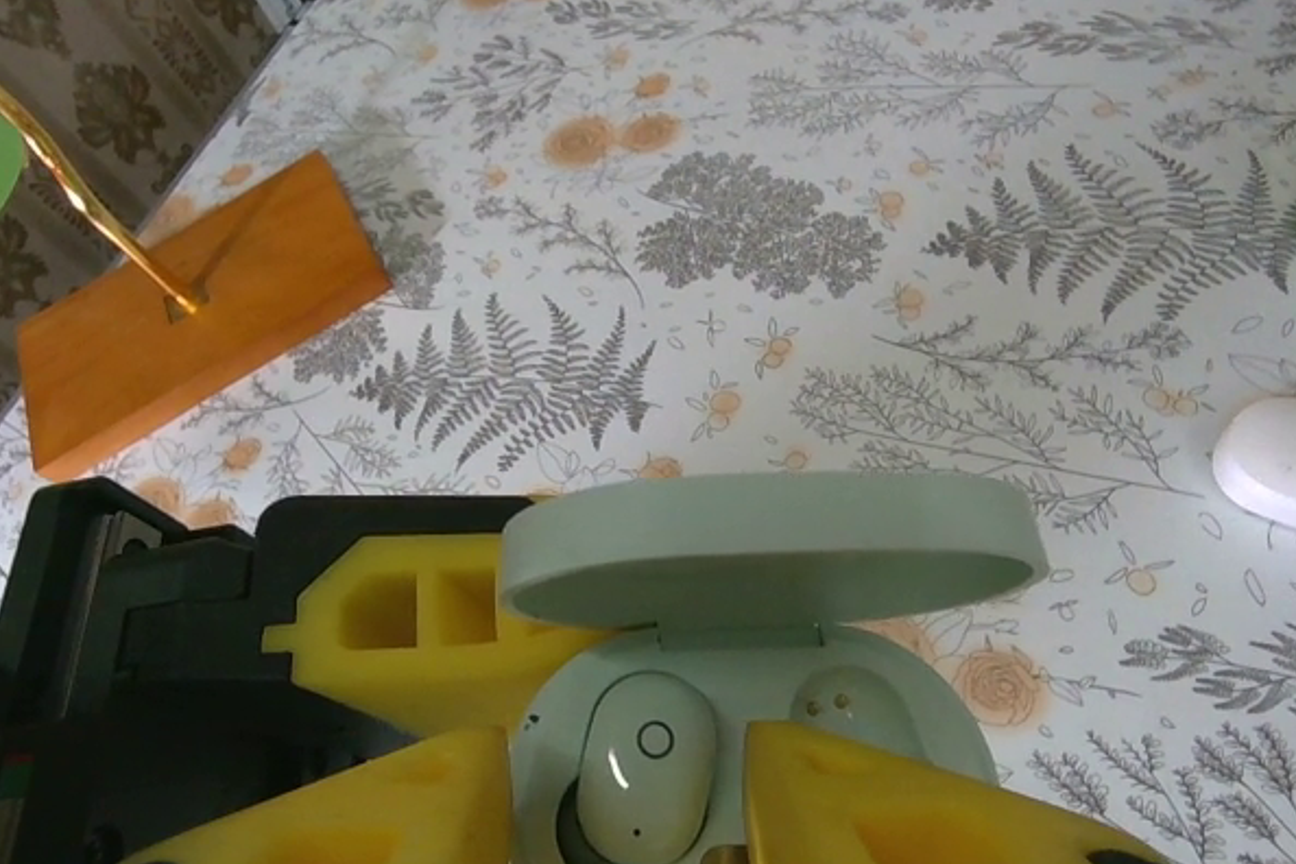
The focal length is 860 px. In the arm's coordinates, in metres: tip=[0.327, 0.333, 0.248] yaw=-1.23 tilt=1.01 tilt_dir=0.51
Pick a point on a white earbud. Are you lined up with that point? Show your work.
White earbud: pixel (644, 771)
Where the gripper would land if lowered vertically: (631, 769)
Offset right in the image ≈ 0.002 m
Offset up in the image ≈ -0.001 m
Image right, in the arm's axes = (cos(yaw), sin(yaw)) = (cos(-1.23), sin(-1.23)) = (0.334, -0.942)
Image up, in the arm's axes = (-sin(yaw), cos(yaw)) = (0.942, 0.334)
Move = offset right · image right + offset up · image up = 0.002 · (0.334, -0.942) + (-0.001) · (0.942, 0.334) = (0.000, -0.002) m
Goal = tip + move = (0.327, 0.333) + (0.000, -0.002) = (0.327, 0.331) m
Length of the move = √(0.000² + (-0.002)²) = 0.002 m
Lined up (within 0.02 m)? 0.002 < 0.02, so yes
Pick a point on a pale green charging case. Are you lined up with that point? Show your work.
Pale green charging case: pixel (775, 555)
Where the gripper would land if lowered vertically: (631, 769)
Offset right in the image ≈ 0.020 m
Offset up in the image ≈ 0.013 m
Image right, in the arm's axes = (cos(yaw), sin(yaw)) = (cos(-1.23), sin(-1.23)) = (0.334, -0.942)
Image up, in the arm's axes = (-sin(yaw), cos(yaw)) = (0.942, 0.334)
Move = offset right · image right + offset up · image up = 0.020 · (0.334, -0.942) + 0.013 · (0.942, 0.334) = (0.019, -0.014) m
Goal = tip + move = (0.327, 0.333) + (0.019, -0.014) = (0.346, 0.319) m
Length of the move = √(0.019² + (-0.014)²) = 0.024 m
Lined up (within 0.02 m)? 0.024 ≥ 0.02, so no
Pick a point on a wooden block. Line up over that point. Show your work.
Wooden block: pixel (197, 334)
Where the gripper would land if lowered vertically: (631, 769)
Offset right in the image ≈ -0.289 m
Offset up in the image ≈ 0.280 m
Image right, in the arm's axes = (cos(yaw), sin(yaw)) = (cos(-1.23), sin(-1.23)) = (0.334, -0.942)
Image up, in the arm's axes = (-sin(yaw), cos(yaw)) = (0.942, 0.334)
Move = offset right · image right + offset up · image up = -0.289 · (0.334, -0.942) + 0.280 · (0.942, 0.334) = (0.167, 0.366) m
Goal = tip + move = (0.327, 0.333) + (0.167, 0.366) = (0.494, 0.699) m
Length of the move = √(0.167² + 0.366²) = 0.402 m
Lined up before moving (within 0.02 m)? 0.402 ≥ 0.02, so no
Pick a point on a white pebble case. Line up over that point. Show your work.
White pebble case: pixel (1270, 457)
Where the gripper would land if lowered vertically: (631, 769)
Offset right in the image ≈ 0.176 m
Offset up in the image ≈ 0.124 m
Image right, in the arm's axes = (cos(yaw), sin(yaw)) = (cos(-1.23), sin(-1.23)) = (0.334, -0.942)
Image up, in the arm's axes = (-sin(yaw), cos(yaw)) = (0.942, 0.334)
Move = offset right · image right + offset up · image up = 0.176 · (0.334, -0.942) + 0.124 · (0.942, 0.334) = (0.176, -0.124) m
Goal = tip + move = (0.327, 0.333) + (0.176, -0.124) = (0.503, 0.209) m
Length of the move = √(0.176² + (-0.124)²) = 0.215 m
Lined up before moving (within 0.02 m)? 0.215 ≥ 0.02, so no
